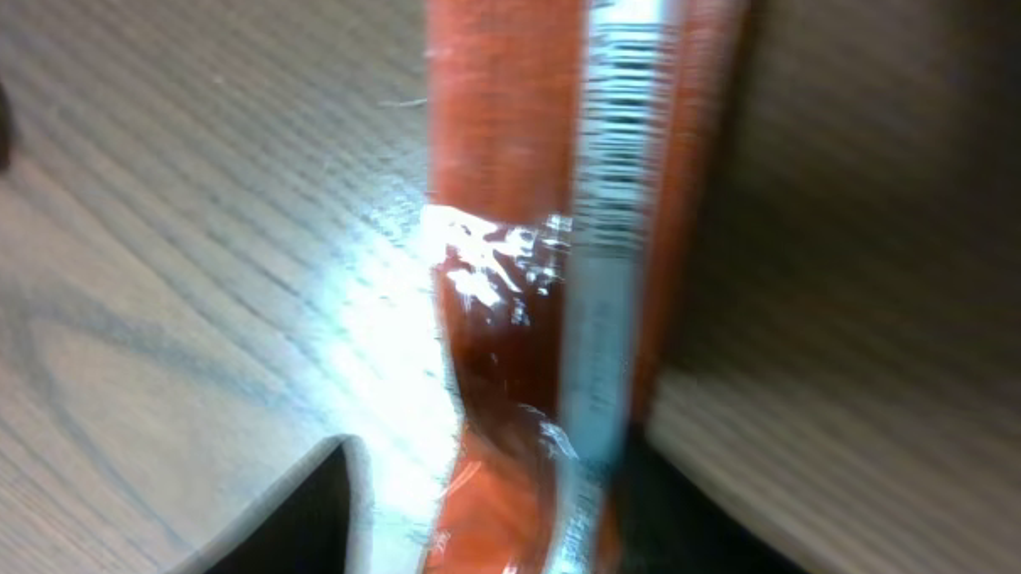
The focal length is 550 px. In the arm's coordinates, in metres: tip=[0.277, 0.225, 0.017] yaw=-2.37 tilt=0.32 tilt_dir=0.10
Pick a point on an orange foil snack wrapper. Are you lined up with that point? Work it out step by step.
Orange foil snack wrapper: at (579, 59)
Where the gripper would land: (507, 407)
Offset right in the picture: about 0.015 m
Offset up in the picture: about 0.067 m
Picture right, in the arm's axes = (cos(yaw), sin(yaw)) = (cos(-2.37), sin(-2.37)) = (-0.717, -0.697)
Picture up, in the arm's axes = (-sin(yaw), cos(yaw)) = (0.697, -0.717)
Move = offset right * picture right + offset up * picture up = 0.015 * (-0.717, -0.697) + 0.067 * (0.697, -0.717) = (0.036, -0.058) m
Target = tip + move = (0.277, 0.225) + (0.036, -0.058) = (0.313, 0.167) m
Length of the move = sqrt(0.036^2 + (-0.058)^2) = 0.068 m
Lined up (within 0.02 m)? 0.068 >= 0.02, so no
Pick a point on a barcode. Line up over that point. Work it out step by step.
Barcode: at (628, 70)
Where the gripper would land: (507, 407)
Offset right in the picture: about 0.021 m
Offset up in the picture: about 0.066 m
Picture right, in the arm's axes = (cos(yaw), sin(yaw)) = (cos(-2.37), sin(-2.37)) = (-0.717, -0.697)
Picture up, in the arm's axes = (-sin(yaw), cos(yaw)) = (0.697, -0.717)
Move = offset right * picture right + offset up * picture up = 0.021 * (-0.717, -0.697) + 0.066 * (0.697, -0.717) = (0.031, -0.062) m
Target = tip + move = (0.277, 0.225) + (0.031, -0.062) = (0.308, 0.163) m
Length of the move = sqrt(0.031^2 + (-0.062)^2) = 0.069 m
Lined up before the move (within 0.02 m)? 0.069 >= 0.02, so no
